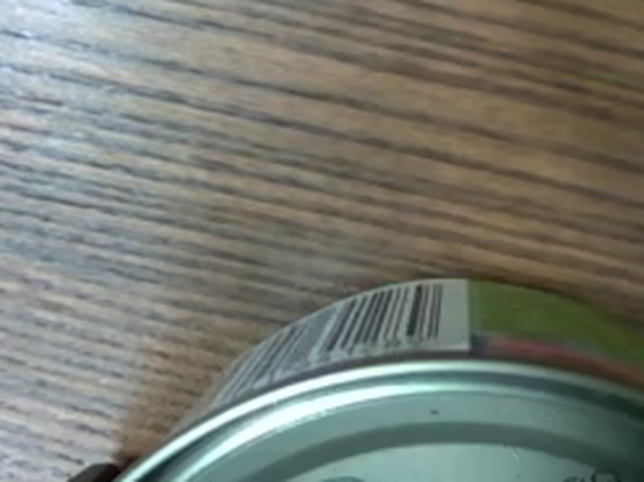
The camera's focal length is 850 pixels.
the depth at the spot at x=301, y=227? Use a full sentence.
From where the picture was taken, the spot at x=301, y=227 is about 9.6 centimeters away.

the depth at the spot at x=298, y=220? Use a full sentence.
From where the picture was taken, the spot at x=298, y=220 is about 9.6 centimeters away.

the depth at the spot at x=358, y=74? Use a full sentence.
From where the picture was taken, the spot at x=358, y=74 is about 9.1 centimeters away.

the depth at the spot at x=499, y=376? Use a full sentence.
From where the picture was taken, the spot at x=499, y=376 is about 6.3 centimeters away.

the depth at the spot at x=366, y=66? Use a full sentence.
From where the picture was taken, the spot at x=366, y=66 is about 9.1 centimeters away.

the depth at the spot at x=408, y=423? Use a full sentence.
From where the picture was taken, the spot at x=408, y=423 is about 6.5 centimeters away.

